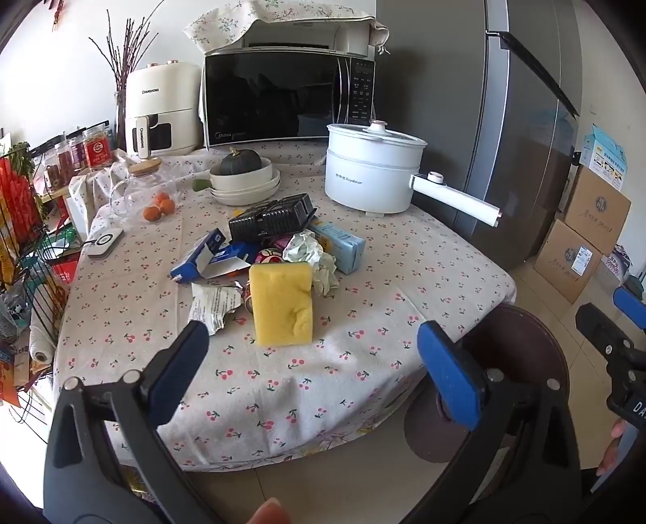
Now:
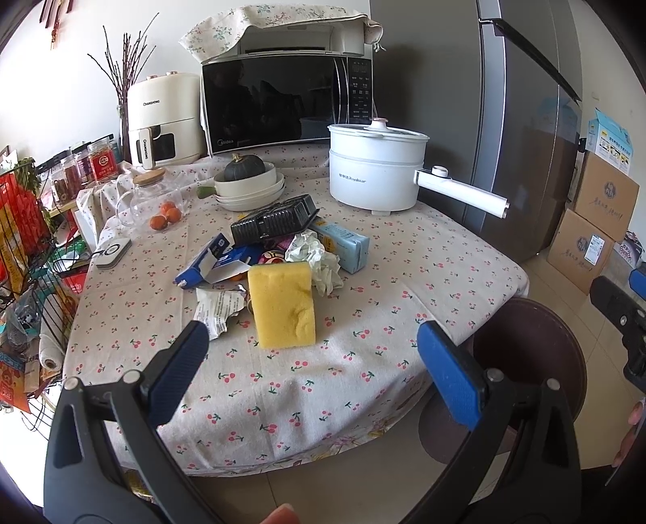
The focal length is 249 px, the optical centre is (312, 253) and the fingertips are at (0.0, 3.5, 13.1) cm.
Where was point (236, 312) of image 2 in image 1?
[233, 309]
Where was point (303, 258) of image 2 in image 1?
[301, 258]
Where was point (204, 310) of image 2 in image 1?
[200, 306]
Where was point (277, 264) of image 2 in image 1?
[277, 263]
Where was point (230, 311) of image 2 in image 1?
[227, 308]
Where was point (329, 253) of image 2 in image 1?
[326, 254]
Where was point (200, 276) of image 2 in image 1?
[197, 271]
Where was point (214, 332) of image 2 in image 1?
[211, 329]
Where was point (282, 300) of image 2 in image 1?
[282, 300]
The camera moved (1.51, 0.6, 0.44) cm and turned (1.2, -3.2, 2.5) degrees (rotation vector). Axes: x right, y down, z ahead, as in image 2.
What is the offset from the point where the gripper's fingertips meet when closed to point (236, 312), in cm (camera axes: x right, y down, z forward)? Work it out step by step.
Match in image 1: (233, 309)
Lens distortion: small
Corrected for the turn = (233, 309) rotated by (-1.2, 3.2, -2.5) degrees = (250, 317)
Disparity in x = 250 − 236 = 14 px
Pixels from centre = 250 − 312 = -62 px
Depth = (focal length × move right − pixels from centre × move ahead) ÷ disparity = (249 × 1.51 − (-62) × 0.44) ÷ 14 = (375.99 − (-27.28)) ÷ 14 = 403.27 ÷ 14 = 28.8 cm
Right of the camera ≈ -9.2 cm
Down from the camera ≈ 7.2 cm
Offset = (right, down, depth) − fingertips = (-9.2, 7.2, 28.8) − (0.0, 3.5, 13.1) = (-9.2, 3.7, 15.7) cm
Between the fingers? no
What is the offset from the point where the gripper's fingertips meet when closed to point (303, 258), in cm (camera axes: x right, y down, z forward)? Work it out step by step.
Match in image 1: (301, 258)
Lens distortion: small
Corrected for the turn = (301, 258) rotated by (-1.2, 3.2, -2.5) degrees = (315, 263)
Disparity in x = 315 − 303 = 12 px
Pixels from centre = 315 − 312 = 3 px
Depth = (focal length × move right − pixels from centre × move ahead) ÷ disparity = (249 × 1.51 − 3 × 0.44) ÷ 12 = (375.99 − 1.32) ÷ 12 = 374.67 ÷ 12 = 31.2 cm
Right of the camera = (x − centre x) × depth ÷ focal length = (303 − 312) × 31.2 ÷ 249 = -1.1 cm
Down from the camera = (y − centre y) × depth ÷ focal length = (258 − 253) × 31.2 ÷ 249 = 0.6 cm
Offset = (right, down, depth) − fingertips = (-1.1, 0.6, 31.2) − (0.0, 3.5, 13.1) = (-1.1, -2.9, 18.1) cm
Between the fingers? no
